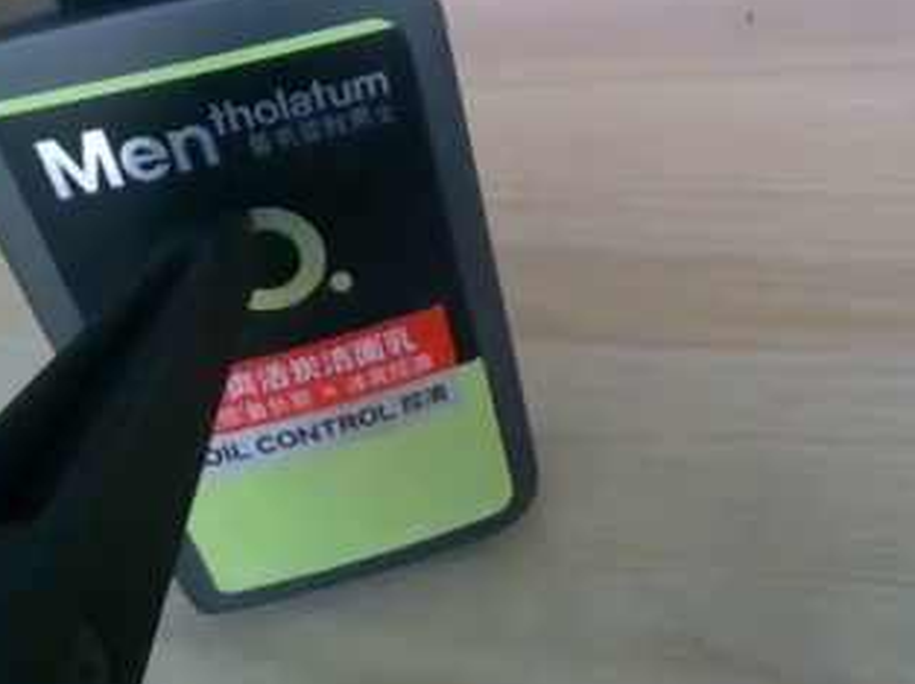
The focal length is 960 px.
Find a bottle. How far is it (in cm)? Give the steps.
Pixel: (209, 71)
Opposite edges: (3, 250), (445, 30)
Apparent span = √((445 − 3)² + (250 − 30)²) = 494 px
Physical span ≈ 6.5 cm
Distance = focal length × physical span / apparent span = 960 × 6.5 / 494 = 12.6 cm
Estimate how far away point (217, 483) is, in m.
0.151
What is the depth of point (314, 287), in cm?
14.1
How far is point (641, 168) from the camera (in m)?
0.275
